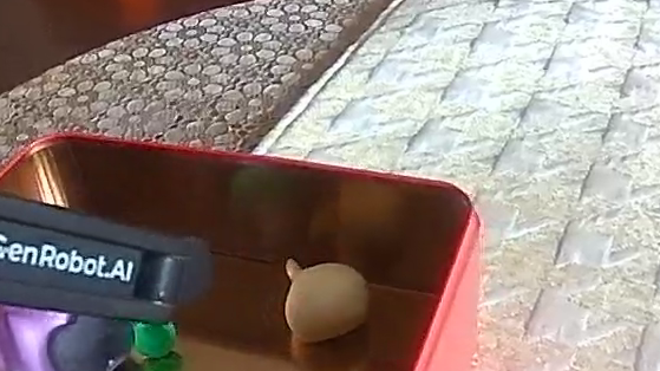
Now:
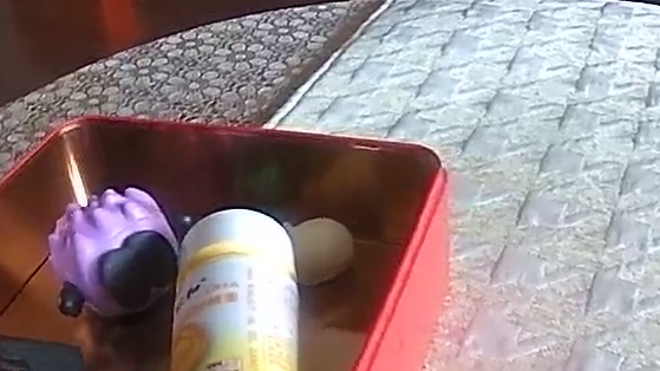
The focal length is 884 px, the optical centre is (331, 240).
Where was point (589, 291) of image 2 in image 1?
[638, 349]
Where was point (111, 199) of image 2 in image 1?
hidden
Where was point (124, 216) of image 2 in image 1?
hidden
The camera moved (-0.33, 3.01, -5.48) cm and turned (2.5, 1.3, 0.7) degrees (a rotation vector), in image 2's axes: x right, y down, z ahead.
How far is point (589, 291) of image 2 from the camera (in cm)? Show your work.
In image 1: (638, 349)
Lens distortion: too large to triangulate
Depth ≈ 36.4 cm
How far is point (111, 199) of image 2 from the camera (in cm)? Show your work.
In image 1: hidden, so can't triangulate
Depth ≈ 35.6 cm
